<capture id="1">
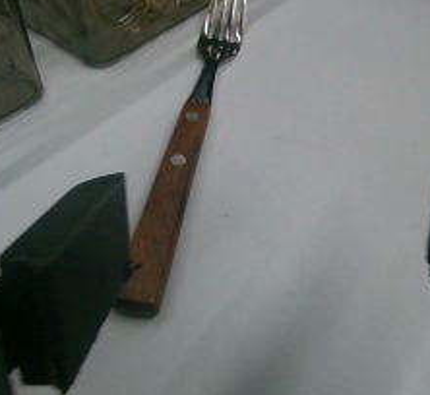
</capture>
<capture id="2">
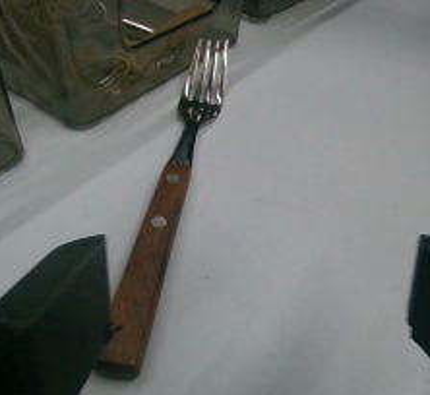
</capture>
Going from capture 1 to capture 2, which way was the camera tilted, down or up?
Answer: Up
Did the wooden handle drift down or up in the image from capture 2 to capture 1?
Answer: Up
